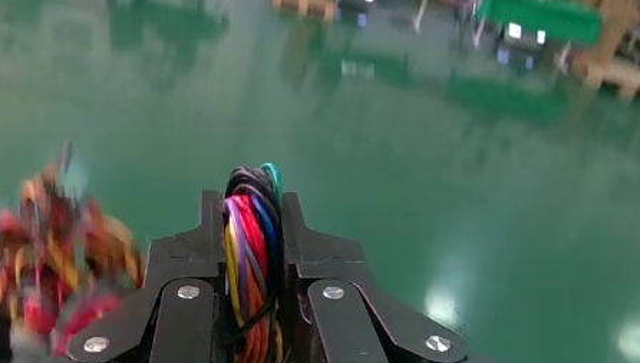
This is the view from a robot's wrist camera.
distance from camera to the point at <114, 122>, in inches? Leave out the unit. 121.4
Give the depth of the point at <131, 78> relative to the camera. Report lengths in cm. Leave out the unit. 366.0
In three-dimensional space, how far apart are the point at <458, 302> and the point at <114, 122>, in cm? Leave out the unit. 183.5
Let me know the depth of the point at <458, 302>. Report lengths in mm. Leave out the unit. 2687
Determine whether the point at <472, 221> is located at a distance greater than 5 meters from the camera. No
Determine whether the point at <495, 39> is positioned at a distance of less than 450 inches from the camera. Yes
